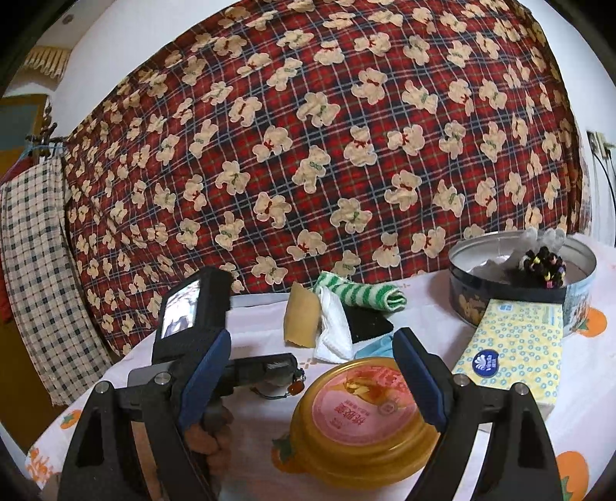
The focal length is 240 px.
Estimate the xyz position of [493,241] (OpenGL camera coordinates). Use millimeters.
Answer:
(365, 48, -368)

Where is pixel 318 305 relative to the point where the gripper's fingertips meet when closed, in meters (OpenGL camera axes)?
(0.009, -0.016, -0.186)

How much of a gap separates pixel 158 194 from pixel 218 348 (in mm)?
526

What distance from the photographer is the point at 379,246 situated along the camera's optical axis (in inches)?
17.46

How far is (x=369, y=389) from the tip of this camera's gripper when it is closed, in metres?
0.072

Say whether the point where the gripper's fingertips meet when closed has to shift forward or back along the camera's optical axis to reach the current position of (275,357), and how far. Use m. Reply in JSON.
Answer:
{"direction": "forward", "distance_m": 0.048}

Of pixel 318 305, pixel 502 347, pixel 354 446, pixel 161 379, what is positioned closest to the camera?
pixel 161 379

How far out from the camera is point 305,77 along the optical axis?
0.336 metres

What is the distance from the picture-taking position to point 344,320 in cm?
29.5

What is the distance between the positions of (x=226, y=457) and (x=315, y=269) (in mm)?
387

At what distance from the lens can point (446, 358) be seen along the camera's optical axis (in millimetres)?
216

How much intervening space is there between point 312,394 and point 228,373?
0.219 ft

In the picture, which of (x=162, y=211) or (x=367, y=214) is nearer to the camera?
(x=367, y=214)

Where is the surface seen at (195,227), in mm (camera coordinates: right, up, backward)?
(-253, 84, -472)

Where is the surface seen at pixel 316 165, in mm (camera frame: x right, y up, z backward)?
(11, 178, -395)

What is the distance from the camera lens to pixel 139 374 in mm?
110

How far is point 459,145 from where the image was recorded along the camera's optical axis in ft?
1.120

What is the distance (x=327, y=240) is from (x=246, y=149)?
0.777 ft

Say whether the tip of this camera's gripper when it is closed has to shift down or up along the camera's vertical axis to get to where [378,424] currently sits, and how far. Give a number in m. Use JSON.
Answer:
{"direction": "down", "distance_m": 0.063}

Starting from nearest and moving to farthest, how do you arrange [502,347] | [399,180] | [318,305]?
[502,347], [318,305], [399,180]

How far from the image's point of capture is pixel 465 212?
0.388 metres

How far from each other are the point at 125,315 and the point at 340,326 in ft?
2.593

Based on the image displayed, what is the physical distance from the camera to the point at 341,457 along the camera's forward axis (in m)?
0.105

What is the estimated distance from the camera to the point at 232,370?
5.54 inches

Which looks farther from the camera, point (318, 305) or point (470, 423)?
point (318, 305)

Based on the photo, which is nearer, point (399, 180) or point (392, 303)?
point (392, 303)

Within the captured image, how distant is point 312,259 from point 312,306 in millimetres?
172
